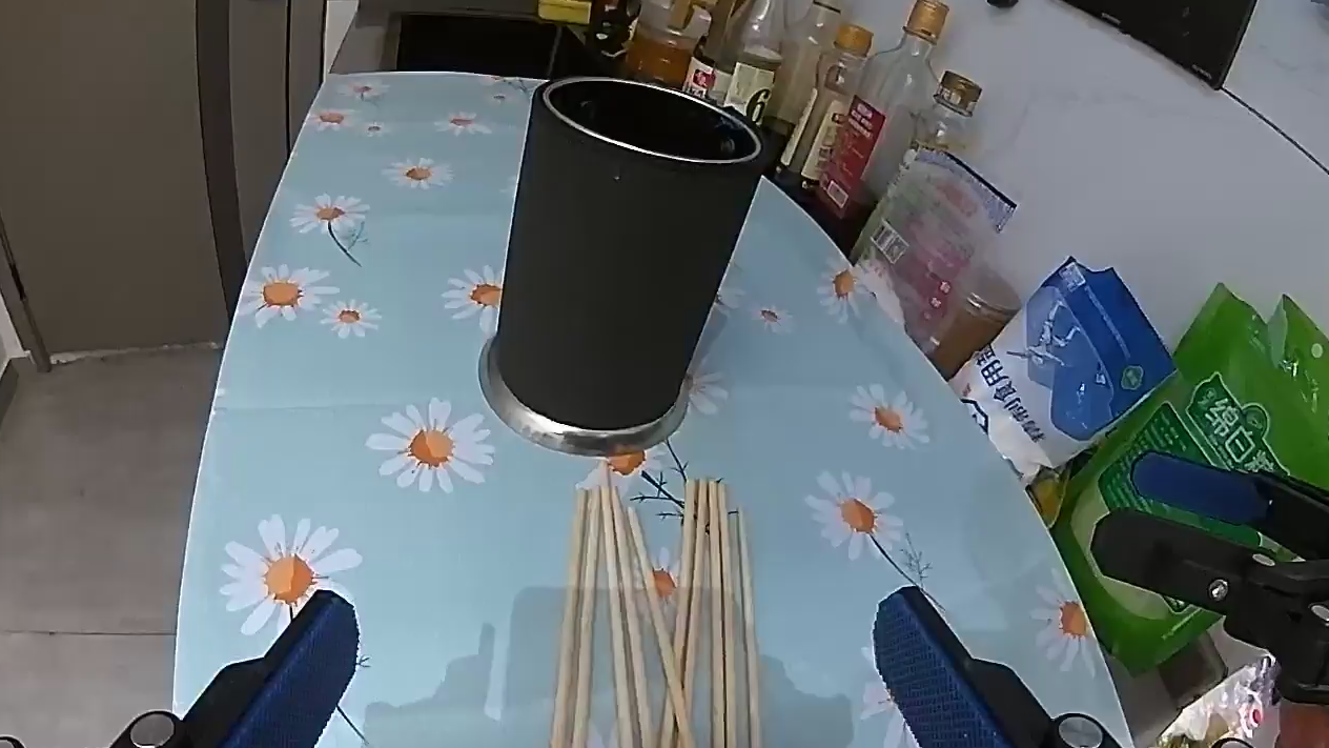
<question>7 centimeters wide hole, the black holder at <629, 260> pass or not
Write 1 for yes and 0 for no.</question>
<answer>0</answer>
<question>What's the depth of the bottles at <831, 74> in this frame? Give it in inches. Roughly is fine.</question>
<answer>About 21 inches from the camera.</answer>
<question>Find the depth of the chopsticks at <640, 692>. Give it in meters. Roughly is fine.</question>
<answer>The camera is 0.24 meters from the chopsticks at <640, 692>.</answer>
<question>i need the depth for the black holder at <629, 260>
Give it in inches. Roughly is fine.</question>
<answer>Its depth is about 10 inches.</answer>
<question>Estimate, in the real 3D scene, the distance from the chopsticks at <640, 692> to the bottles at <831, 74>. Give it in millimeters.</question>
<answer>I get 553 millimeters.</answer>
